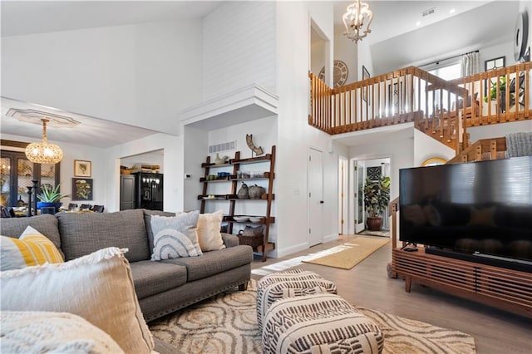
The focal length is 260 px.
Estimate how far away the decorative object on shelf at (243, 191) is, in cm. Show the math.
Endpoints: (243, 182), (243, 198)
Physical span ≈ 30.7 cm
Apparent span = 198 - 182 = 16 px
Distance = focal length × physical span / apparent span = 260 × 30.7 / 16 = 498.9 cm
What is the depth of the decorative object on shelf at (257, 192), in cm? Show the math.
Endpoints: (248, 191), (265, 191)
Physical span ≈ 32.0 cm
Apparent span = 265 - 248 = 17 px
Distance = focal length × physical span / apparent span = 260 × 32.0 / 17 = 489.4 cm
